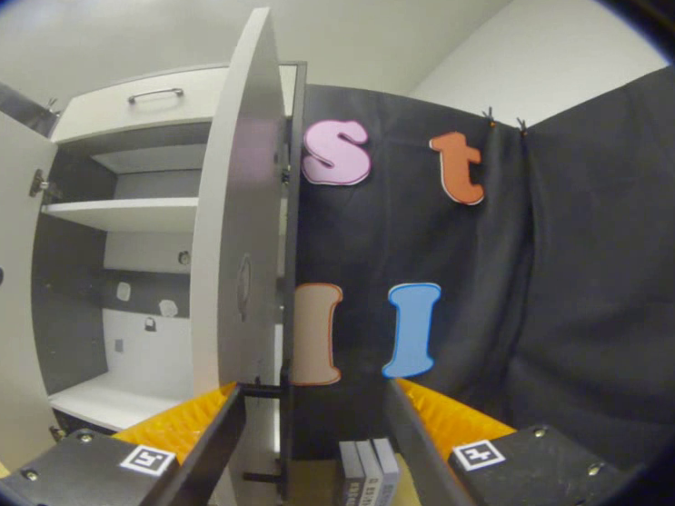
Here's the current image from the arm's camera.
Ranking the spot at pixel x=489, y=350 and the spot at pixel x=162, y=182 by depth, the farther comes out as the spot at pixel x=489, y=350.
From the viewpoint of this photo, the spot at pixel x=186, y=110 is 379 millimetres away.
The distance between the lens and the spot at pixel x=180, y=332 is 632 millimetres.
